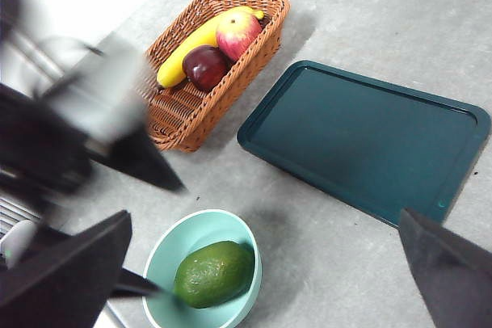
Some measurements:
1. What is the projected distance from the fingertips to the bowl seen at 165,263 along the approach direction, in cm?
19.8 cm
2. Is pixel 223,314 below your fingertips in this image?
yes
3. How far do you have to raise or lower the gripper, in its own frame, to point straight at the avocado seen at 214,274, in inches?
down 7.0 in
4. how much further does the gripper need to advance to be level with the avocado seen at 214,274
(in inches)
6.7 in
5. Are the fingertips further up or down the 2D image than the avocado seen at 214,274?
up
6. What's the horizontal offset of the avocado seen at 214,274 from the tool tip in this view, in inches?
left 1.9 in
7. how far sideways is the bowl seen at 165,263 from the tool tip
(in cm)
left 10.3 cm
